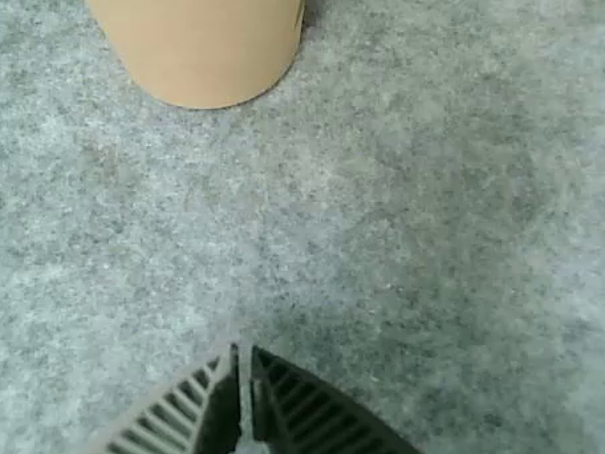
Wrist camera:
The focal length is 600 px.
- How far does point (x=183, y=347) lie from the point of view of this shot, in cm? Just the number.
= 16.6
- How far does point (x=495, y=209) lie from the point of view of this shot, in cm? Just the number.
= 17.6
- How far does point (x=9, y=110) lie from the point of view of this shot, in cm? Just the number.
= 17.8
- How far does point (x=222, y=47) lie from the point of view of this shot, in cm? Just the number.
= 15.0
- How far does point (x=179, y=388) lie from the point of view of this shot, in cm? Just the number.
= 11.0
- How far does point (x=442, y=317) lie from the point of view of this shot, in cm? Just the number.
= 16.9
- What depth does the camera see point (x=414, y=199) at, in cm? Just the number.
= 17.6
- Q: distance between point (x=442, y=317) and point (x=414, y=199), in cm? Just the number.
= 3.5
